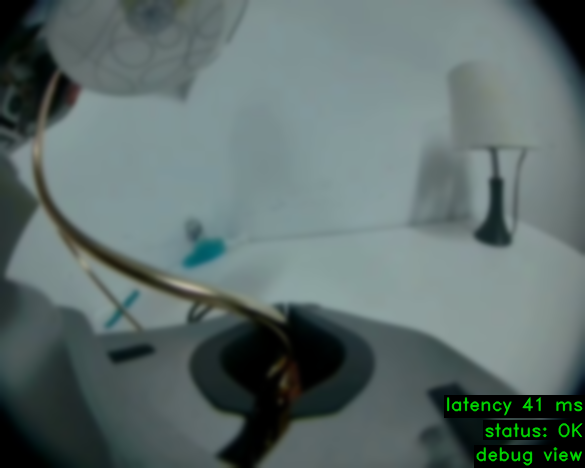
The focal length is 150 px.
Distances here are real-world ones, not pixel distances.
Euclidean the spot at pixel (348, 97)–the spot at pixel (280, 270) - 52.1 centimeters
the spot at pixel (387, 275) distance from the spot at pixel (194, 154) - 86.3 centimeters
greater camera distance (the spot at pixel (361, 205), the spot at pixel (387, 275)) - The spot at pixel (361, 205)
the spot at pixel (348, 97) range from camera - 32.8 centimeters
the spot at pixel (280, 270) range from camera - 34.0 centimeters
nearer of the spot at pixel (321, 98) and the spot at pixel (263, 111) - The spot at pixel (321, 98)
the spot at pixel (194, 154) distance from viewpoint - 58.8 centimeters
